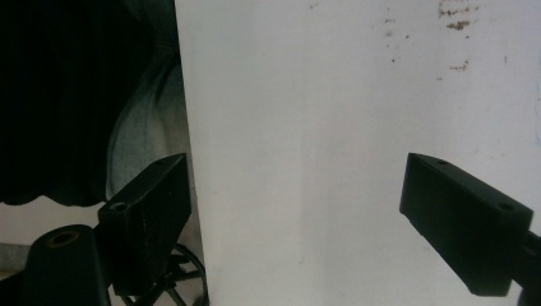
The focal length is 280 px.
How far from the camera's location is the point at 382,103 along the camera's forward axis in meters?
0.240

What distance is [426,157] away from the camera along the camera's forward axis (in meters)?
0.096

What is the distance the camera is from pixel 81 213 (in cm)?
103.2

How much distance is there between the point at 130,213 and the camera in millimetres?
66

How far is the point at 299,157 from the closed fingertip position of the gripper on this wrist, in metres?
0.145

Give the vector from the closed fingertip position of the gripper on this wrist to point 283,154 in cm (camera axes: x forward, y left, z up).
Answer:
(14.5, -0.4, 0.4)

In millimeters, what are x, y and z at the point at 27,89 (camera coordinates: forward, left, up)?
(279, 246, 64)

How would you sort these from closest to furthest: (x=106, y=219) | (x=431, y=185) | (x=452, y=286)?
1. (x=106, y=219)
2. (x=431, y=185)
3. (x=452, y=286)

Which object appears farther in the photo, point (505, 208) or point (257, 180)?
point (257, 180)

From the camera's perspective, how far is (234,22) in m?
0.243

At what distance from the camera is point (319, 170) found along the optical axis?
25.6cm

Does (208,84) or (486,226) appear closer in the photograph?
(486,226)

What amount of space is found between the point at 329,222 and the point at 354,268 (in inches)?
2.06

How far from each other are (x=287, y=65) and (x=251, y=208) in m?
0.137

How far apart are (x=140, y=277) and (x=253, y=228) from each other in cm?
20.7

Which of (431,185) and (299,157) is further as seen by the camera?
(299,157)

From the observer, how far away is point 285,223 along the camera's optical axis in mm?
268

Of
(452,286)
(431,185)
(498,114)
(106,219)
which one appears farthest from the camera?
(452,286)

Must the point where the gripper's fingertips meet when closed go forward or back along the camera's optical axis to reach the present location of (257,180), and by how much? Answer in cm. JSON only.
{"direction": "forward", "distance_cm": 15.2}

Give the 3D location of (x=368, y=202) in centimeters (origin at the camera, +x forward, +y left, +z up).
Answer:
(25.6, -9.0, -4.6)

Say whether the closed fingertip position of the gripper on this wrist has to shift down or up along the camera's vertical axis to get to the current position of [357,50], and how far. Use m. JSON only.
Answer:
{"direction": "up", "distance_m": 0.094}

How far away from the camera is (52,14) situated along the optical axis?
0.286 meters

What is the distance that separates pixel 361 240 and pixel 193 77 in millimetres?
220

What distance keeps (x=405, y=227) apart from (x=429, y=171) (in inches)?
7.62

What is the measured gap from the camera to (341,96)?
24.3 cm

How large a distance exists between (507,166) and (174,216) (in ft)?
0.909

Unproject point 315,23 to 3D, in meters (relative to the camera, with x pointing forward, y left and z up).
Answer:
(0.236, -0.039, 0.110)
